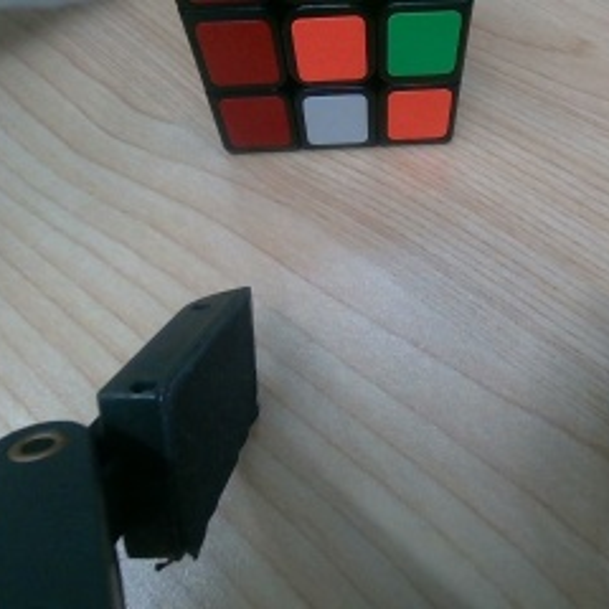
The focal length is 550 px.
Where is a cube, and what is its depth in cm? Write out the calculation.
Pixel: (328, 69)
Edges: (201, 76), (460, 76)
Size in the image = 460 - 201 = 259 px
Real size ~ 5.5 cm
Depth = focal length * real size / size in the image = 550 * 5.5 / 259 = 11.7 cm
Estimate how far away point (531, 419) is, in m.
0.102
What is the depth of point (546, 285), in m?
0.116
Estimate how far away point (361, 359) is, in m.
0.108
